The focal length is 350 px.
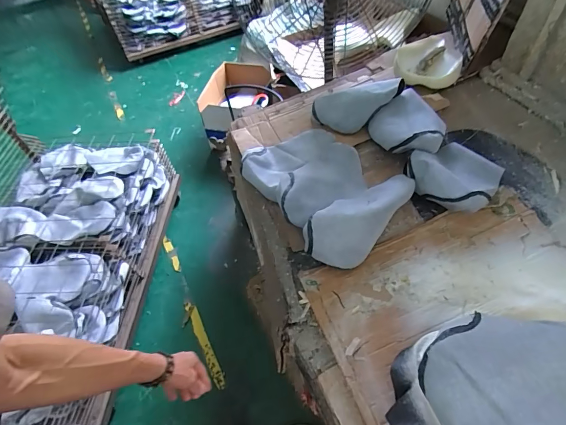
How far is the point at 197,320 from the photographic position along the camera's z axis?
152.5 centimetres

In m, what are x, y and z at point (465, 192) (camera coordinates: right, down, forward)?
(0.409, -0.045, 0.759)

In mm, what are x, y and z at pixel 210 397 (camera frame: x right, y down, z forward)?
(-267, 690, 1330)

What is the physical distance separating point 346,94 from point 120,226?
40.13 inches

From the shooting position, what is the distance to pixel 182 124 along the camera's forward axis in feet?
8.057

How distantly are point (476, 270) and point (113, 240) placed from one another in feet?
4.129

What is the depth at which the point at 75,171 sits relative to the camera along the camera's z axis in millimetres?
1667

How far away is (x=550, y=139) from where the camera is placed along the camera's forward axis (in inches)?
36.01

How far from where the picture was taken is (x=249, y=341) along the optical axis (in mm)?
1447

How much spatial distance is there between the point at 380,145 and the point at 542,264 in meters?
0.451

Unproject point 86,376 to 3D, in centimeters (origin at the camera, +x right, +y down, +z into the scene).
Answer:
(-25.1, 21.1, 46.7)

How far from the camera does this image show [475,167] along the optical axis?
0.842m

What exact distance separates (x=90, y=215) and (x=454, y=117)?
1.370m

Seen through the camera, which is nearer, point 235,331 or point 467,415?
point 467,415

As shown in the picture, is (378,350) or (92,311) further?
(92,311)

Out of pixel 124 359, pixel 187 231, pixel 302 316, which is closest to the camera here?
pixel 124 359

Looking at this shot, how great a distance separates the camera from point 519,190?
81.8 cm

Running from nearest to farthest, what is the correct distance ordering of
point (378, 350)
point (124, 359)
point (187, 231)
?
point (124, 359) < point (378, 350) < point (187, 231)

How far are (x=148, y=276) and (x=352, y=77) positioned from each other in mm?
1196

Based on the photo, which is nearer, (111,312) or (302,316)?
(302,316)

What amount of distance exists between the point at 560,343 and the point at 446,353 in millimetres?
208

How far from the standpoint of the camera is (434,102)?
0.999 meters

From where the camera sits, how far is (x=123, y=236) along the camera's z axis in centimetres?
143.1
